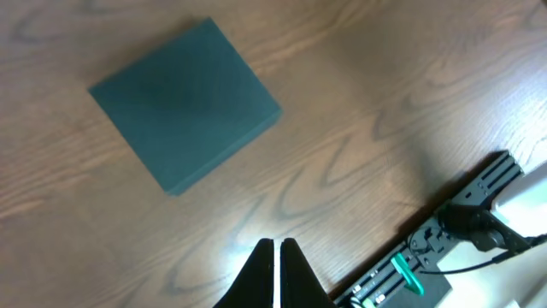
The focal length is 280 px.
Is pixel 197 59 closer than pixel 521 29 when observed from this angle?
Yes

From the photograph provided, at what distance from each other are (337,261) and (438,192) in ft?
0.80

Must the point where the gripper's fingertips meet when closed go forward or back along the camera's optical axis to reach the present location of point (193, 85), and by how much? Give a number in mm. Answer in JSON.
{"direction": "forward", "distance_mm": 301}

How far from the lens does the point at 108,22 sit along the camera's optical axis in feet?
1.54

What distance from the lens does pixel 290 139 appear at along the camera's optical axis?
0.50 m

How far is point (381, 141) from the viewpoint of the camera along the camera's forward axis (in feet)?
1.74

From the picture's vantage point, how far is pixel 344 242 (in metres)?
0.49

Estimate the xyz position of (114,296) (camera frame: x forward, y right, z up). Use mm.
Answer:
(415, -244, -214)

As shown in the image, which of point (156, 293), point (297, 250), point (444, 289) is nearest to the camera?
point (297, 250)

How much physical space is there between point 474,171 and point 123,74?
2.149ft

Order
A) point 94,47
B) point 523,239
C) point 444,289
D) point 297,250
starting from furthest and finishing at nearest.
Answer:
point 444,289, point 94,47, point 523,239, point 297,250

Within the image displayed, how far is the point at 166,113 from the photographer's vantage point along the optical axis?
384 mm

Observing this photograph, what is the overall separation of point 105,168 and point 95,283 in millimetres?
173

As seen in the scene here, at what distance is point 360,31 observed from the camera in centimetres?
55.5

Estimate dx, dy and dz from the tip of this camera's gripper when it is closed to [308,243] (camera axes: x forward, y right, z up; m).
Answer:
(0.382, 0.059, -0.119)

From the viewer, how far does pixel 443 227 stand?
19.27 inches

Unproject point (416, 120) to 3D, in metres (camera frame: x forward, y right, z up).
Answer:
(0.549, 0.281, 0.069)

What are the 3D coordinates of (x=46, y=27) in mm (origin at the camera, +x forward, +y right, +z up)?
(451, -376, 208)

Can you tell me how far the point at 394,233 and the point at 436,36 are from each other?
42.3cm

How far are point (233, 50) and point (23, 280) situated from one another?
0.45m

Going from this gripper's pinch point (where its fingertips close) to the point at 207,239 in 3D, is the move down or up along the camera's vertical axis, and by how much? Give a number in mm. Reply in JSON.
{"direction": "down", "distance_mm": 103}

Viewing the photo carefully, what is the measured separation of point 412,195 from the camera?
52.5 centimetres

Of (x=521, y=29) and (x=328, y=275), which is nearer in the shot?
(x=328, y=275)

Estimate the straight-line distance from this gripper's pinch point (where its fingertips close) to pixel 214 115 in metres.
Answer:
0.33

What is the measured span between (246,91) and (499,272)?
0.59 meters

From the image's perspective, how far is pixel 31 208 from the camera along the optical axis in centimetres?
41.2

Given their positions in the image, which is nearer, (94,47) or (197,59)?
(197,59)
